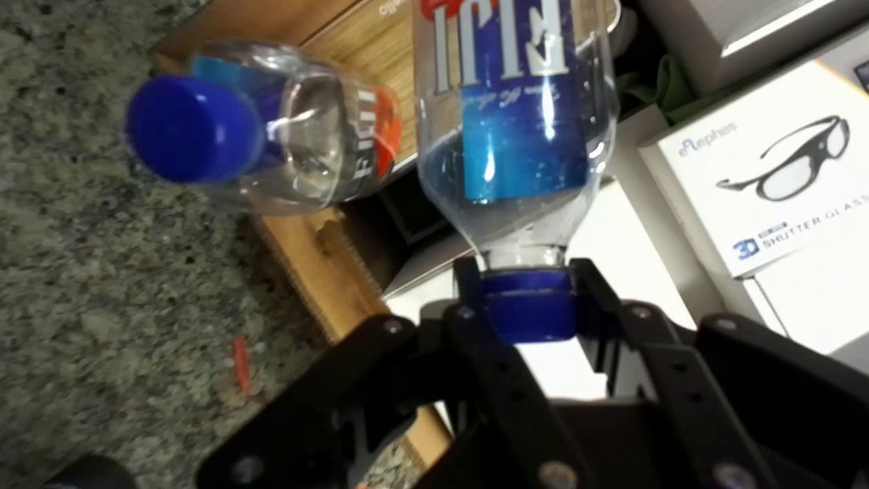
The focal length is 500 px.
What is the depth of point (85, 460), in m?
0.425
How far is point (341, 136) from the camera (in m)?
0.191
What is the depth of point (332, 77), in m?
0.191
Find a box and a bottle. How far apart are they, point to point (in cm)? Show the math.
Box: pixel (728, 36), depth ≈ 24.2 cm
Bottle: pixel (269, 128), depth ≈ 16.5 cm
Offset across the image ≈ 20.7 cm
Depth offset = 24.2 − 16.5 = 7.7 cm
Straight-line distance = √(offset across the image² + depth offset²) = √(20.7² + 7.7²) = 22.1 cm
